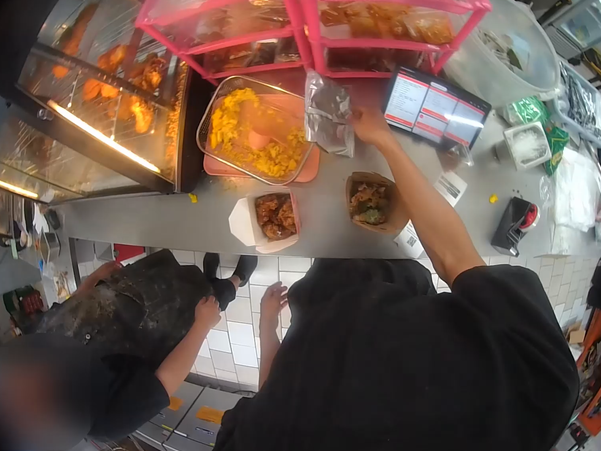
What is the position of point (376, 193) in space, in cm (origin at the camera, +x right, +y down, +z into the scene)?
(17.3, -7.4, 54.1)

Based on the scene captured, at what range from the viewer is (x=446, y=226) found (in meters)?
0.307

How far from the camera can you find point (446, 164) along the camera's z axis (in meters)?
0.516

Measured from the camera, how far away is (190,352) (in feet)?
2.095

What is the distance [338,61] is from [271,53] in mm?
186

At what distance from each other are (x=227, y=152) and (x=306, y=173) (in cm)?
20.8

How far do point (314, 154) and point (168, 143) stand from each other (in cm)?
35.1

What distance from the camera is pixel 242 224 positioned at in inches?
19.55

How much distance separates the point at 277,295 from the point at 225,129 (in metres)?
0.458

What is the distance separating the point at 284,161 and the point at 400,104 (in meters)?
0.309

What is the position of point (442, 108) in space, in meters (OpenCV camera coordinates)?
(0.323, -0.274, 0.448)

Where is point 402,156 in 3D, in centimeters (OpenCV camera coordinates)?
(16.8, -11.5, 37.0)

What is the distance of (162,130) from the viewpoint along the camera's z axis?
492mm

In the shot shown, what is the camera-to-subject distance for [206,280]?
35.57 inches

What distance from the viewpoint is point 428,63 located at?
41.7 centimetres

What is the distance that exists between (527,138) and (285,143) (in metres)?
0.643

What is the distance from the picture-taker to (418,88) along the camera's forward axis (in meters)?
0.441

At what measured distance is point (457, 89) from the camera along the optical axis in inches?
16.08
